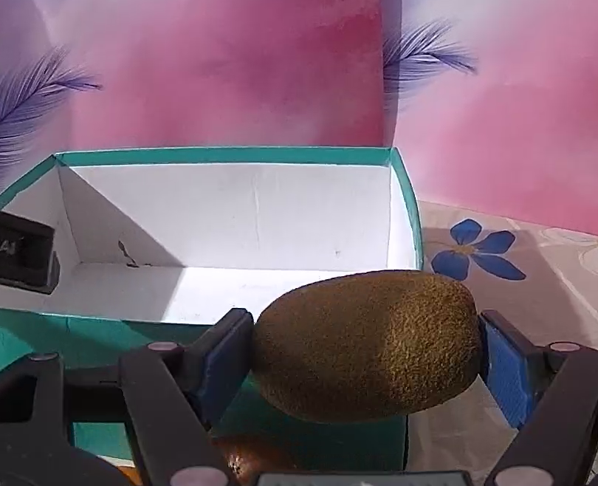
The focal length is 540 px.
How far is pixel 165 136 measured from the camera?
499 mm

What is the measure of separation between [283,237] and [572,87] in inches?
11.15

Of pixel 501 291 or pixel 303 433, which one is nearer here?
pixel 303 433

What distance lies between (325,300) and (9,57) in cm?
44.4

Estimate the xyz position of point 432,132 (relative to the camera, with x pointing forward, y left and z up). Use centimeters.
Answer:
(51.7, -12.9, 10.7)

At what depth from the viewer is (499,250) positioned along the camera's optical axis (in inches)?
18.05

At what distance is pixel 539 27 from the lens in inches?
16.72

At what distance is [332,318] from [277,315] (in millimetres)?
14

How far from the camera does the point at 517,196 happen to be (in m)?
0.494

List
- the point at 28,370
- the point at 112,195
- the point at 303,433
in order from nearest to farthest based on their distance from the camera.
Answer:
the point at 28,370, the point at 303,433, the point at 112,195

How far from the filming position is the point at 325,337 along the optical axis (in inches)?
4.98

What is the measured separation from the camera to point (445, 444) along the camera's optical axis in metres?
0.288

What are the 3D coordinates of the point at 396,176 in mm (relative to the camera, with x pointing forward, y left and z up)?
(371, -67, 45)

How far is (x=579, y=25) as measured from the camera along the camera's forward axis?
0.402m

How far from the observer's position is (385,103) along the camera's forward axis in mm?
523

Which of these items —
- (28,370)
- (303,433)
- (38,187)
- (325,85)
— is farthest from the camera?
(325,85)

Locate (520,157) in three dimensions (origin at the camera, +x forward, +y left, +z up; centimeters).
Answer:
(47.9, -20.5, 7.7)

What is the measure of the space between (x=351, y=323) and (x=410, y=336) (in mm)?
14

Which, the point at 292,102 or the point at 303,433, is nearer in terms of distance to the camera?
the point at 303,433

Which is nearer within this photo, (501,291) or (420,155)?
(501,291)

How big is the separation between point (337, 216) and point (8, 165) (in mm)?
318

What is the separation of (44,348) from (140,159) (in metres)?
0.206

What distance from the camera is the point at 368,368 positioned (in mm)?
122
